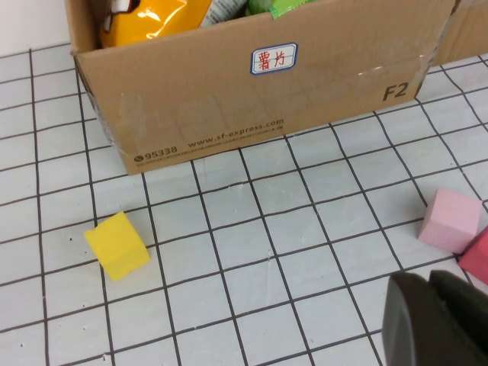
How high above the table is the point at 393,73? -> It's 56 mm up.
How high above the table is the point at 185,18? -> Its height is 121 mm.
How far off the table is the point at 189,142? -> Its height is 36 mm.
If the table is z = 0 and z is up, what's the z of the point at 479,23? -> It's 48 mm up.
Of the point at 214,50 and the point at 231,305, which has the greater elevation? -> The point at 214,50 is higher.
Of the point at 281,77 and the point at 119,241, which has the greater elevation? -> The point at 281,77 is higher.
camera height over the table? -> The camera is at 371 mm.
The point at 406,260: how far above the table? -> It's 0 mm up.
